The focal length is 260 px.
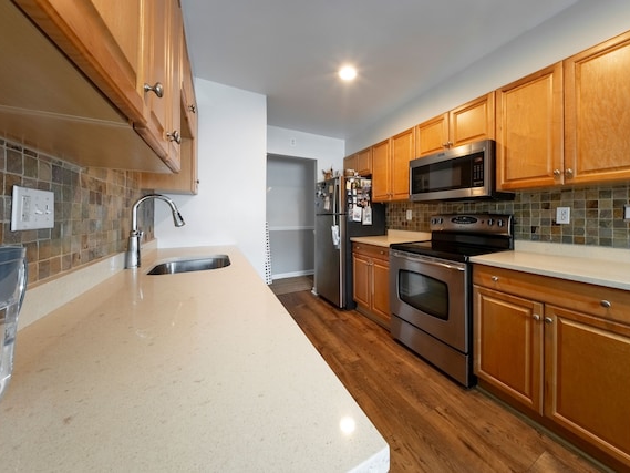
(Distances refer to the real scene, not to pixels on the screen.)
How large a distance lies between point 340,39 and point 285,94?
2.93 feet

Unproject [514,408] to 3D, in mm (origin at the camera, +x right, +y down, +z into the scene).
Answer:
(1145, 983, 1432)

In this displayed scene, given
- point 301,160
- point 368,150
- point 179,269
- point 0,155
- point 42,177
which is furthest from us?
point 301,160

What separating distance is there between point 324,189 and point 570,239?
231cm

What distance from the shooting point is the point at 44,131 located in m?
0.60

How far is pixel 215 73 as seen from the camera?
7.23 ft

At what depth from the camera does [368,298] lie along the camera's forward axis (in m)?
2.72

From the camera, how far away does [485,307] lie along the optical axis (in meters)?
1.52

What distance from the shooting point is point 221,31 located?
1736 mm

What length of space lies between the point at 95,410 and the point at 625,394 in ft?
5.76

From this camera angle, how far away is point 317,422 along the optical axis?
1.12 feet

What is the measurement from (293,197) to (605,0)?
3816 millimetres

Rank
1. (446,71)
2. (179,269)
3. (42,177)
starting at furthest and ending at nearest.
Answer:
(446,71) → (179,269) → (42,177)

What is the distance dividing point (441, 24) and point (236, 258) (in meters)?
2.00

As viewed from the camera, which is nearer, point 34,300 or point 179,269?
point 34,300

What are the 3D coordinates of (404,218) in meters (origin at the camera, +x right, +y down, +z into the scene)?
(1.05, -0.21, 2.94)

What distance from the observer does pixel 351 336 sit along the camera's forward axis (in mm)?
2390

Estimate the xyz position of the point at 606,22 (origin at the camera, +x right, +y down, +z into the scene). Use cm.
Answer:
(157, -115, 133)

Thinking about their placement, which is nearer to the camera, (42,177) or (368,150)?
(42,177)

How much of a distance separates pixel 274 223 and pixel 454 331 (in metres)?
3.35

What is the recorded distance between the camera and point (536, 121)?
1519 millimetres

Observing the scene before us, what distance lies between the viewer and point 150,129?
0.61 metres
